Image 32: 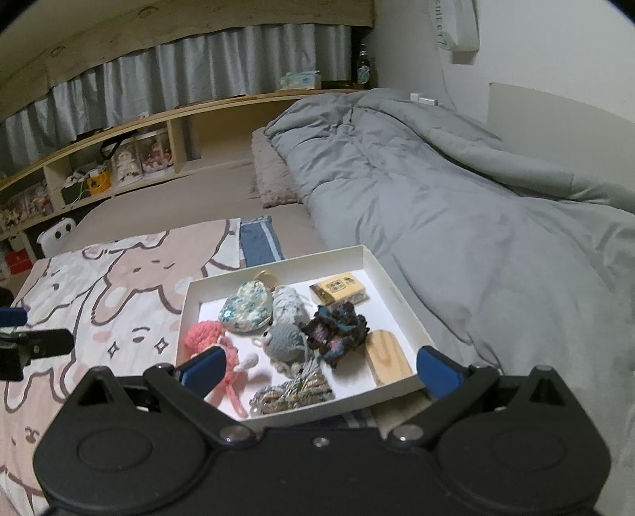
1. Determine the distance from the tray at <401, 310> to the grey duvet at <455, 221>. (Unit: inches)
About 6.1 in
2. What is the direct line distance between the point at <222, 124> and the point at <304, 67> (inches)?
About 20.1 in
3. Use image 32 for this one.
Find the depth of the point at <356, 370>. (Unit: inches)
About 14.5 in
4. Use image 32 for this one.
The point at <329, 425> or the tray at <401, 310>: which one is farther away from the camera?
The tray at <401, 310>
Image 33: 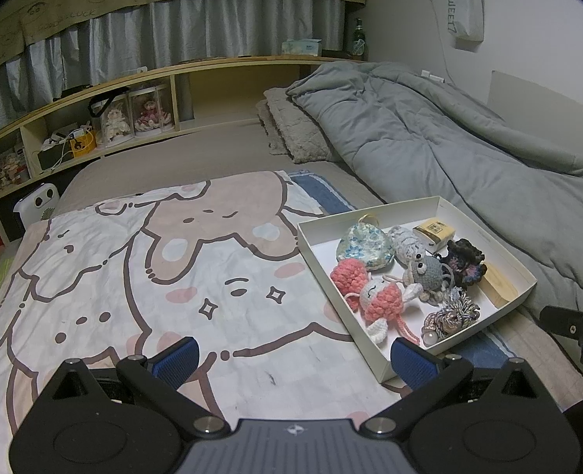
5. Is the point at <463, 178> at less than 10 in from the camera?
No
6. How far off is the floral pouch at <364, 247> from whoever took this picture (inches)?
About 17.3 in
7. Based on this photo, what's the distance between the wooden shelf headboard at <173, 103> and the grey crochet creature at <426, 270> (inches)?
About 42.9 in
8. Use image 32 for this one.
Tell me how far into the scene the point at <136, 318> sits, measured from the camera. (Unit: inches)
About 18.2 in
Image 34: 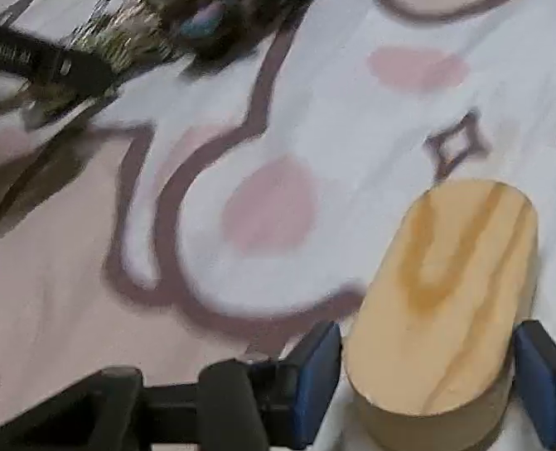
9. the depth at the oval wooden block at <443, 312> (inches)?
About 5.3 in
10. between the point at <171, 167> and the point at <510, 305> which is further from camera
The point at <171, 167>
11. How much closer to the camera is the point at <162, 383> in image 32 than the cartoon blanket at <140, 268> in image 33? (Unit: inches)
14.5 in
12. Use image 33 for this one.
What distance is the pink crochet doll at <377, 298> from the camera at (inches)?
About 13.0 in
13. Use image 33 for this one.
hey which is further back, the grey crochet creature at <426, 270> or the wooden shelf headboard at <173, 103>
The wooden shelf headboard
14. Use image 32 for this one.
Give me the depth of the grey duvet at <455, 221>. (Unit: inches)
About 15.9 in
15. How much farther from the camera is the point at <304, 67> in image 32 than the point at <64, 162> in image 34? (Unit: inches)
36.5 in
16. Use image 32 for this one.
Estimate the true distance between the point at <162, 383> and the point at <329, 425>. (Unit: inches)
About 11.3 in
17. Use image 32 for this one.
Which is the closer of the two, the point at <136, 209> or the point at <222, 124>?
The point at <136, 209>
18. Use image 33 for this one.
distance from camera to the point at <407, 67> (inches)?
About 36.2 in
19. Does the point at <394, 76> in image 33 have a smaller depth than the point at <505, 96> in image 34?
No
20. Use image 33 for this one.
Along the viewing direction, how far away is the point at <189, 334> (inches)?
About 13.3 in
